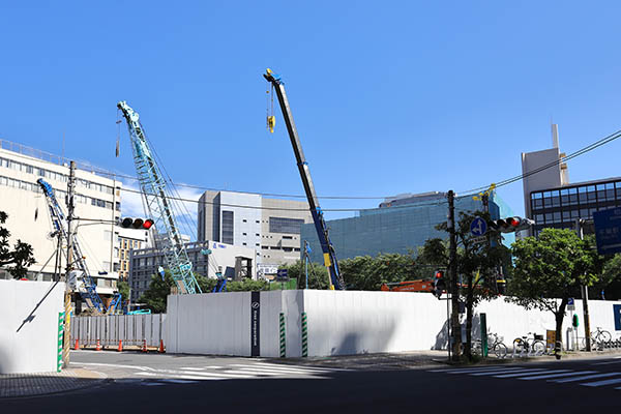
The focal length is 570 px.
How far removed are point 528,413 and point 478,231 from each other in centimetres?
1271

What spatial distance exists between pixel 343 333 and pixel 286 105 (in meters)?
17.4

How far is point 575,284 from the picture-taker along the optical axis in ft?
103

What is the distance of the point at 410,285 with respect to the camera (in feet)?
130

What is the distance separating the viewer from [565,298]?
1235 inches

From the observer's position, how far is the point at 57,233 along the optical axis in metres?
38.8

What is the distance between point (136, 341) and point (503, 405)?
30.2 metres

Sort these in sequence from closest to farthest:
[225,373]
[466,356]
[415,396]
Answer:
1. [415,396]
2. [225,373]
3. [466,356]

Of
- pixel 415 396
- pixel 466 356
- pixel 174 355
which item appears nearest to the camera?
pixel 415 396

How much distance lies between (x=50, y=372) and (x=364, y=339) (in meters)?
15.2

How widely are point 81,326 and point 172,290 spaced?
10.8 m

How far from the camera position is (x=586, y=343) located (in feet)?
110

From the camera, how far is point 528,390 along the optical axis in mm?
13383

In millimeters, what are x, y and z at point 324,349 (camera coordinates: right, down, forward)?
(683, 6952, 27609)

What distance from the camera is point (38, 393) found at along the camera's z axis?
14.0 m

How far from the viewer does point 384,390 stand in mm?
13328

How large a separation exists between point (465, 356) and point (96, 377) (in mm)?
14712

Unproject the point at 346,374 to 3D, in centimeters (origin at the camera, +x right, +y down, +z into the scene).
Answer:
(120, 560, 1892)

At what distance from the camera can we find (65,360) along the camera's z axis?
21.6 metres

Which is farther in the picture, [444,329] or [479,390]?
[444,329]

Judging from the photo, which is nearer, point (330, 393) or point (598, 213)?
point (330, 393)

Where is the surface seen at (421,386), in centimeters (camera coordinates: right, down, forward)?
(279, 451, 1419)

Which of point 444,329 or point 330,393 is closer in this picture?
point 330,393
